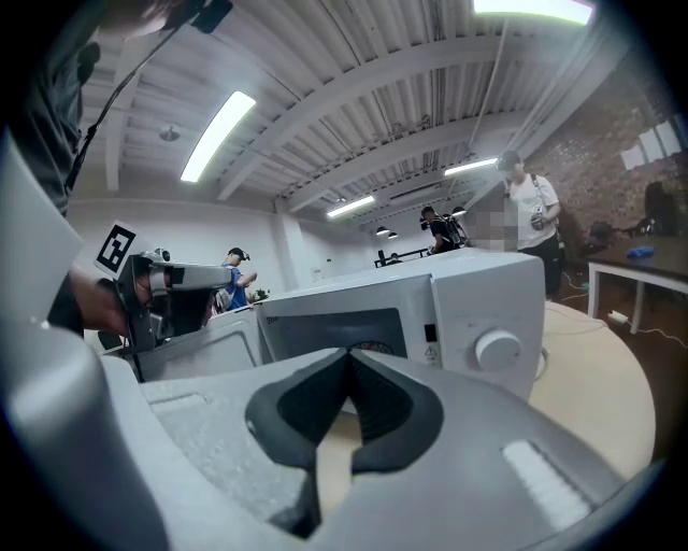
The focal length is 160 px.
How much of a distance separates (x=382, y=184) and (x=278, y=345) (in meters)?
4.625

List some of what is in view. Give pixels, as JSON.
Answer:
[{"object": "door", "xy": [200, 351]}, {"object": "round knob", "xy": [497, 351]}]

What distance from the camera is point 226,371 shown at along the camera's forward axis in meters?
0.226

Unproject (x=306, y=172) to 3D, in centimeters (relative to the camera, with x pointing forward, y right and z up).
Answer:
(278.3, -79.0, 190.6)

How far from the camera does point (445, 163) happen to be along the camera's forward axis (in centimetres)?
319.3

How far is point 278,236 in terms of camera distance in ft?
10.946

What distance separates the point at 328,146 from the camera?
2.219 metres

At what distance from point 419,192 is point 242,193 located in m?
4.342

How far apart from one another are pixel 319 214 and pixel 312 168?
193.9cm

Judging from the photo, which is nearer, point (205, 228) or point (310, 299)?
point (310, 299)

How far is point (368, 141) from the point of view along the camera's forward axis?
2.260 metres

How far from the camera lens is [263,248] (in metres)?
2.951

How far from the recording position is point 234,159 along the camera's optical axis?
1.822m

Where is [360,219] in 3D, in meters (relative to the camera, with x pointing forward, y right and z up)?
(5.221, 0.415, 1.762)

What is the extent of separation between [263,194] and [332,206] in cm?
209.9

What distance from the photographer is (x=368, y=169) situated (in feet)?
8.539

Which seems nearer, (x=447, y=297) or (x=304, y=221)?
(x=447, y=297)

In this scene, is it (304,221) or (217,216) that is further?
(304,221)
